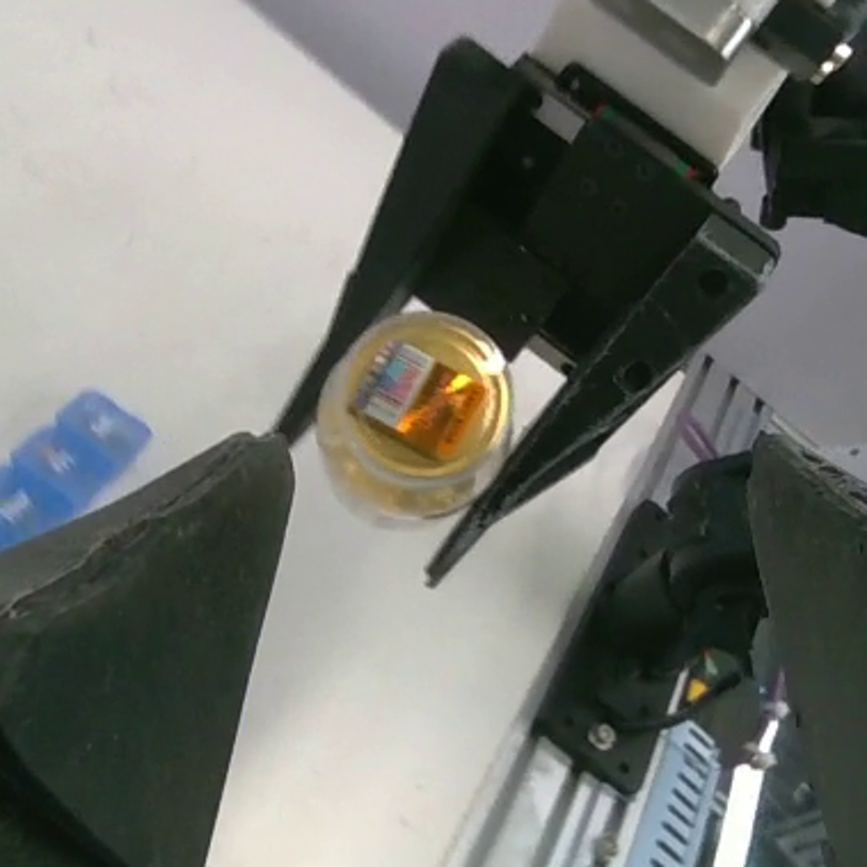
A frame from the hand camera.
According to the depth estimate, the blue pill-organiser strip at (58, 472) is 406 mm from the camera.
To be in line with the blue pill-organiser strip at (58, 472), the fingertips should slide 209 mm left.
